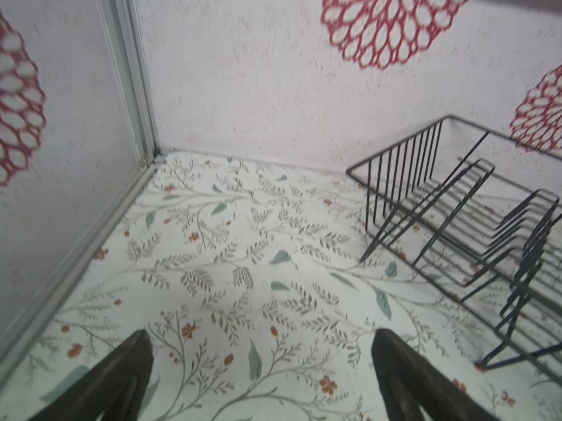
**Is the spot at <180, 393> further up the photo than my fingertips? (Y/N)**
N.

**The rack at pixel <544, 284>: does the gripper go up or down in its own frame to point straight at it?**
down

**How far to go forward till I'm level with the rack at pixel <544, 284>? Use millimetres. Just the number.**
173

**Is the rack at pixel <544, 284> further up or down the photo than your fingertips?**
Up.

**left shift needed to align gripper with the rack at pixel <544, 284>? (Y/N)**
N.

